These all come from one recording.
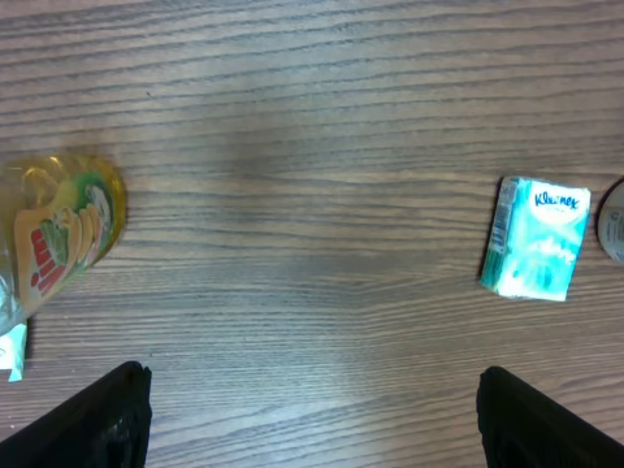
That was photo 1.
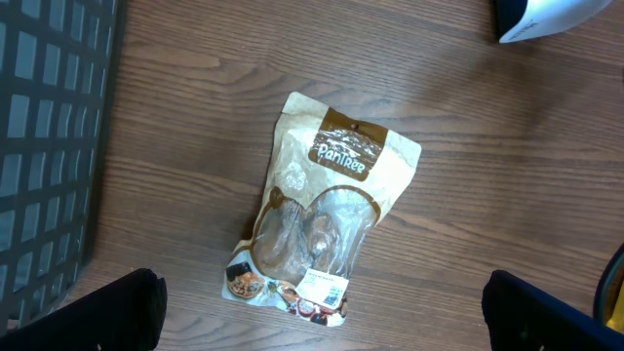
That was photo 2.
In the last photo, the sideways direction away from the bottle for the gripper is left.
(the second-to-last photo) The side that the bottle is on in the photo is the left.
